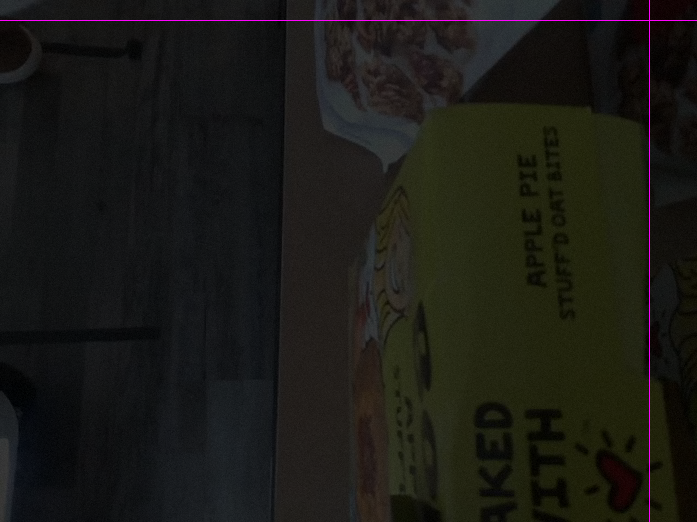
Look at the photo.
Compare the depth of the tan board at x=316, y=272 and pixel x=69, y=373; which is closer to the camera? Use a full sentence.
When the tan board at x=316, y=272 and pixel x=69, y=373 are compared by distance to the camera, the closer is the tan board at x=316, y=272.

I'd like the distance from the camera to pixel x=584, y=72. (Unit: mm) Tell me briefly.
The camera is separated from pixel x=584, y=72 by 328mm.

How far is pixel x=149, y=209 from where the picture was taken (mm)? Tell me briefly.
The z-distance from the camera to pixel x=149, y=209 is 1021mm.

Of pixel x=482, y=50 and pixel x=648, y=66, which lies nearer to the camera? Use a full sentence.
The nearer to the camera, of pixel x=482, y=50 and pixel x=648, y=66, is pixel x=482, y=50.

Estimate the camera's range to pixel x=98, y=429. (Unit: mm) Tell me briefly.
The estimated depth of pixel x=98, y=429 from the camera is 935mm.

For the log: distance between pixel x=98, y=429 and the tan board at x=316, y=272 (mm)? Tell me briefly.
From pixel x=98, y=429 to the tan board at x=316, y=272 it is 772mm.

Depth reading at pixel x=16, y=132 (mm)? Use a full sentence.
From where the picture was taken, pixel x=16, y=132 is about 1026mm away.

